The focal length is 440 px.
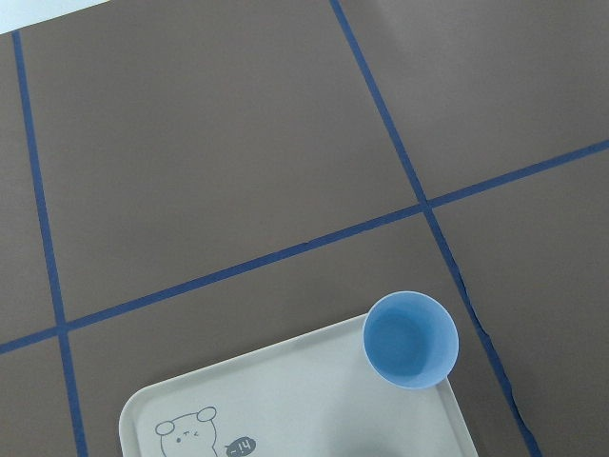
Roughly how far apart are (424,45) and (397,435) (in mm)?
435

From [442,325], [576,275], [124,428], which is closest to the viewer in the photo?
[442,325]

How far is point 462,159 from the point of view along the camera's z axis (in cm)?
48.8

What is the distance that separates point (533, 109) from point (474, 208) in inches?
5.63

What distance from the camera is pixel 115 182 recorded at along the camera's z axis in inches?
19.68

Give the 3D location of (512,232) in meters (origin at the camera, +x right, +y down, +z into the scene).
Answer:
(0.216, 0.002, 0.462)

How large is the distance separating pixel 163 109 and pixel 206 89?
57 millimetres

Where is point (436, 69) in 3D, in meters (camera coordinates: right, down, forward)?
(0.155, -0.190, 0.522)

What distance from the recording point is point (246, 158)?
0.501 meters

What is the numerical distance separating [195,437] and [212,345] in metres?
0.085

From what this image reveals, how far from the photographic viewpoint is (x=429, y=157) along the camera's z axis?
0.491 metres

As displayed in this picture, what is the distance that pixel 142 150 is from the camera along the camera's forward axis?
1.672ft

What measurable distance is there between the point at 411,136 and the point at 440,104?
54mm

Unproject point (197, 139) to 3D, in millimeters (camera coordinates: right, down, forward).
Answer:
(-124, -106, 510)

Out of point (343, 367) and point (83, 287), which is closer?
point (343, 367)

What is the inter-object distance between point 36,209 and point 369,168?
14.77 inches

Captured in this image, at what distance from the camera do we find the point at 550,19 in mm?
535

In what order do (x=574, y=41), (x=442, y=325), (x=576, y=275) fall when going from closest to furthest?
(x=442, y=325), (x=576, y=275), (x=574, y=41)

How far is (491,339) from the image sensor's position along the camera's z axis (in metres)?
0.432

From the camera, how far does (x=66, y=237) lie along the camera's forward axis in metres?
0.484

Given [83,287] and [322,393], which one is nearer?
[322,393]

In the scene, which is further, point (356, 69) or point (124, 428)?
point (356, 69)

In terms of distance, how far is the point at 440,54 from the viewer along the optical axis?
52.8cm
